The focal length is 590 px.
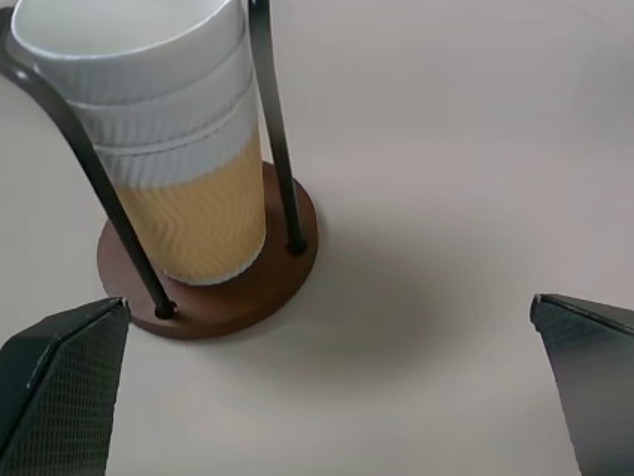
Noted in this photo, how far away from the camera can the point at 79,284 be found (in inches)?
10.45

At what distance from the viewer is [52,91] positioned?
16.5cm

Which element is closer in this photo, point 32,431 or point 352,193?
point 32,431

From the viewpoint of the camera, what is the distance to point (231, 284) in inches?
10.05

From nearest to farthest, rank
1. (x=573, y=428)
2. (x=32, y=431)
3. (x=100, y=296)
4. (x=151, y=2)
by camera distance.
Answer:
(x=32, y=431)
(x=573, y=428)
(x=151, y=2)
(x=100, y=296)

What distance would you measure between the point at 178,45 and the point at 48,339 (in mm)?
112

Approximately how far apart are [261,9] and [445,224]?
0.426ft

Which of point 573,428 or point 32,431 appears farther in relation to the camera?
point 573,428

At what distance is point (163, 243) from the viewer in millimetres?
231

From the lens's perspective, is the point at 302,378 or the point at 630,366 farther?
the point at 302,378

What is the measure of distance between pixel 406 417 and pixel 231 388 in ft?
0.222

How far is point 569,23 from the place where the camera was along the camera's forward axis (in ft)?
1.177

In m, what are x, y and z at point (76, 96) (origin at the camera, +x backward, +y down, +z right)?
(-0.169, -0.041, -0.070)

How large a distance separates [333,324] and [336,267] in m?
0.029

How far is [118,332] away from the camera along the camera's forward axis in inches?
3.70

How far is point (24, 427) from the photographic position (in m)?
0.060

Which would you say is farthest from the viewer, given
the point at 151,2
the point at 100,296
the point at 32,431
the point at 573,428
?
the point at 100,296

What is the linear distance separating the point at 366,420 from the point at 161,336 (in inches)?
3.64

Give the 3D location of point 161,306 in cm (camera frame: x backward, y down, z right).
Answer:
(-24.1, 2.9, -6.5)

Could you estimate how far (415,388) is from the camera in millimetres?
221

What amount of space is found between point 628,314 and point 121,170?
0.159 m

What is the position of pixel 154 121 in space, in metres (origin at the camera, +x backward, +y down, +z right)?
(-0.178, -0.035, -0.050)

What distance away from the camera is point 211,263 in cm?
24.5
